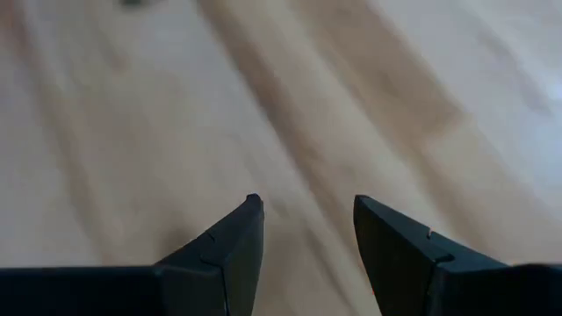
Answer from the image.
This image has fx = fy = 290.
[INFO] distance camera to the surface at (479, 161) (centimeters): 13.5
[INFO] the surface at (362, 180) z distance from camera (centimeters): 13.4
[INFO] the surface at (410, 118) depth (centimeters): 14.2
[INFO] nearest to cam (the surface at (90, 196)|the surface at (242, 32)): surface at (90, 196)
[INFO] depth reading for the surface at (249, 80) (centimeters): 14.9
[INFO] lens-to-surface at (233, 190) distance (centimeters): 13.3
